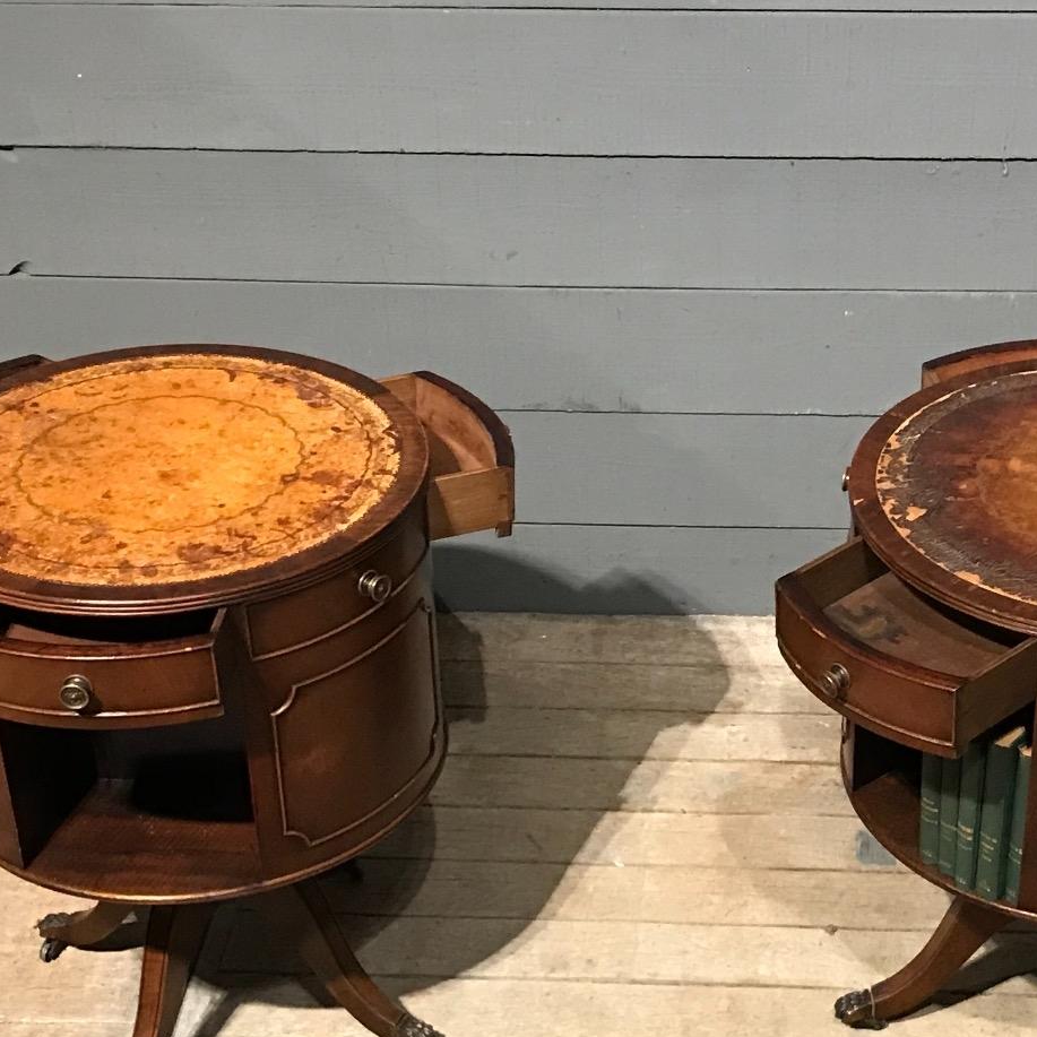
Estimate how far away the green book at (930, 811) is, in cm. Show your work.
Edge pixels: (934, 755), (925, 865)
Real size ≈ 14.1 cm
Size in pixels = √((934 − 925)² + (865 − 755)²) = 110 px
Focal length ≈ 2100 px
Distance = focal length × real size ÷ size in pixels = 2100 × 14.1 ÷ 110 = 269.2 cm
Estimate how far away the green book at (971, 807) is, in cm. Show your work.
Edge pixels: (976, 743), (962, 889)
Real size ≈ 18.4 cm
Size in pixels = √((976 − 962)² + (889 − 743)²) = 147 px
Distance = focal length × real size ÷ size in pixels = 2100 × 18.4 ÷ 147 = 262.9 cm
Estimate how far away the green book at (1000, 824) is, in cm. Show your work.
Edge pixels: (1008, 732), (994, 900)
Real size ≈ 21.0 cm
Size in pixels = √((1008 − 994)² + (900 − 732)²) = 169 px
Distance = focal length × real size ÷ size in pixels = 2100 × 21.0 ÷ 169 = 260.9 cm
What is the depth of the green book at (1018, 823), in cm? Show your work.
Edge pixels: (1025, 743), (1009, 903)
Real size ≈ 19.8 cm
Size in pixels = √((1025 − 1009)² + (903 − 743)²) = 161 px
Distance = focal length × real size ÷ size in pixels = 2100 × 19.8 ÷ 161 = 258.3 cm
